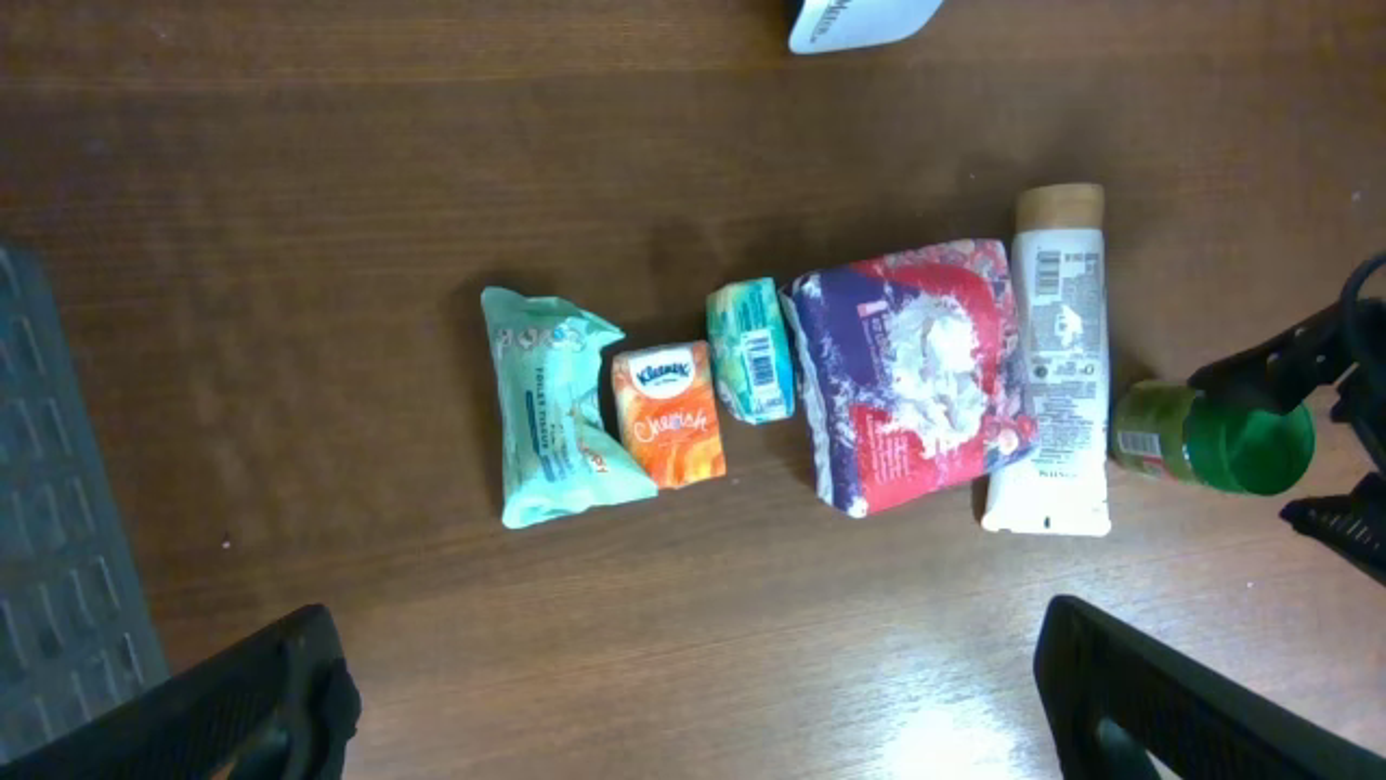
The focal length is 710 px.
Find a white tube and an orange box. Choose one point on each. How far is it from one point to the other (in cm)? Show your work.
White tube: pixel (1047, 497), depth ≈ 43.4 cm
Orange box: pixel (661, 378), depth ≈ 38.3 cm
Offset across the image ≈ 24.8 cm
Depth offset = 43.4 − 38.3 = 5.1 cm
Distance = √(offset across the image² + depth offset²) = √(24.8² + 5.1²) = 25.3 cm
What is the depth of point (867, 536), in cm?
43.7
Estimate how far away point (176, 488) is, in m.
0.36
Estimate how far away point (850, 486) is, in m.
0.38
